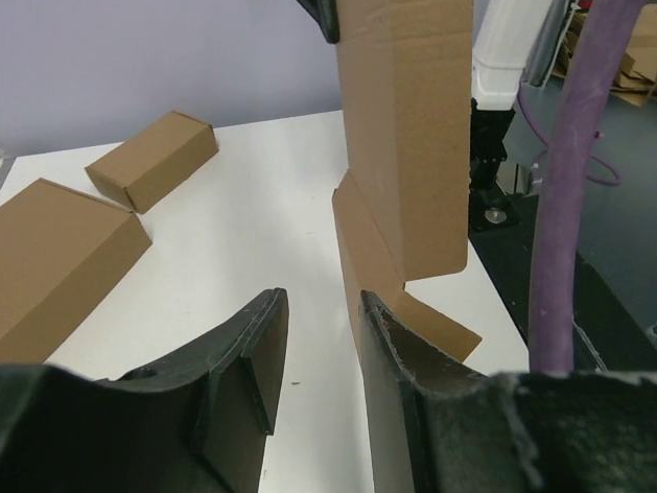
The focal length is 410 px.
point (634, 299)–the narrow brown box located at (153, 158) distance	684 millimeters
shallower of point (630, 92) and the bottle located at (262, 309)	not in frame
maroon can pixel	not in the image
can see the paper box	yes
